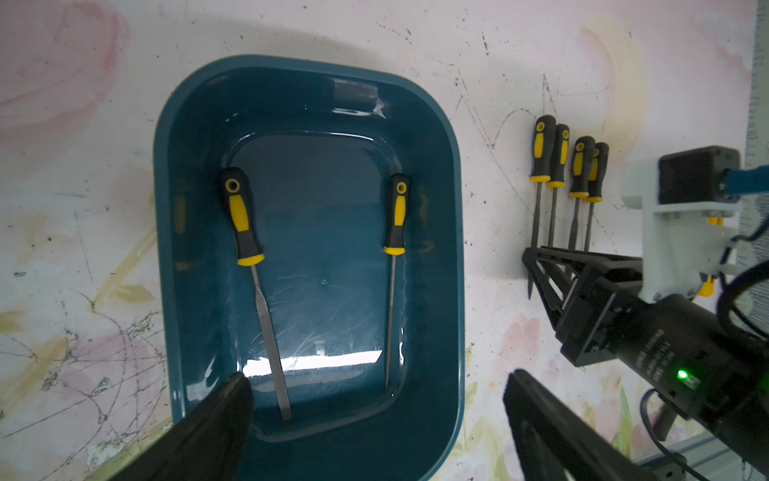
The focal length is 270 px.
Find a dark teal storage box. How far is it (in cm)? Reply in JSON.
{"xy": [319, 127], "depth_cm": 20.1}
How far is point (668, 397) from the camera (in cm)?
16.7
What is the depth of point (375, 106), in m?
0.178
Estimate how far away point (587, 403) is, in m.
0.330
